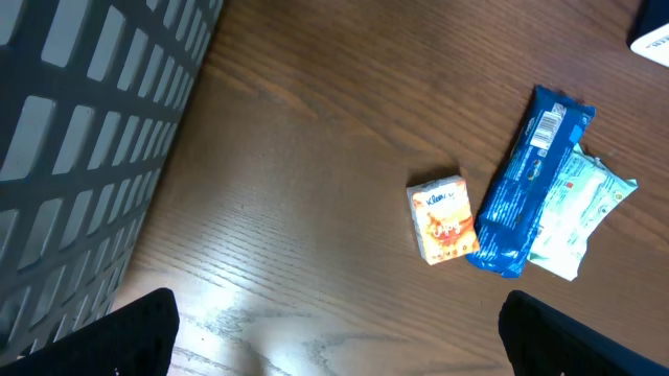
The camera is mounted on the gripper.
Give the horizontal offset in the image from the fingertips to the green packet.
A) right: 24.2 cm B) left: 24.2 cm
A) right: 24.2 cm
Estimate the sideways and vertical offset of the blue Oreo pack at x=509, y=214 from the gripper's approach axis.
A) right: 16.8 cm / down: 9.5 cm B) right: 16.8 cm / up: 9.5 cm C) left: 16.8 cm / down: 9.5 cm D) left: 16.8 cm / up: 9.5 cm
A) right: 16.8 cm / down: 9.5 cm
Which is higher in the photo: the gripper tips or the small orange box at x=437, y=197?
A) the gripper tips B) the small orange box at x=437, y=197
B) the small orange box at x=437, y=197
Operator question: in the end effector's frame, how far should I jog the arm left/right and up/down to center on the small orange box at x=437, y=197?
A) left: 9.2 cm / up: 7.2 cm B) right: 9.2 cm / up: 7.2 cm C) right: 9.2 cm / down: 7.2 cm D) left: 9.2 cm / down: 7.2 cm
C) right: 9.2 cm / down: 7.2 cm
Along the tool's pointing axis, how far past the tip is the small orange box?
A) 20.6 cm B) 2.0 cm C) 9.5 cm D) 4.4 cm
A) 20.6 cm
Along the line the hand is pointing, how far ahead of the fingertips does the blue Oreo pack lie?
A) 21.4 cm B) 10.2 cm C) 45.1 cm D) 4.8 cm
A) 21.4 cm
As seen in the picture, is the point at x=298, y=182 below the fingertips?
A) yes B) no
B) no
